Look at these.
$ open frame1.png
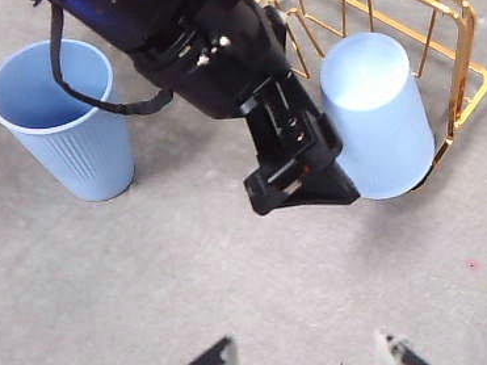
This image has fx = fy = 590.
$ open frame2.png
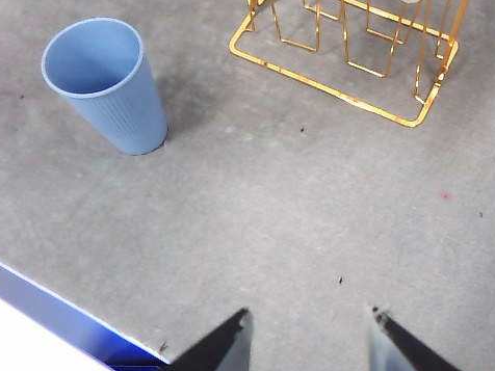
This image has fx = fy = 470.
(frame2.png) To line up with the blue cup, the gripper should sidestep left.
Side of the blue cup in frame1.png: right.
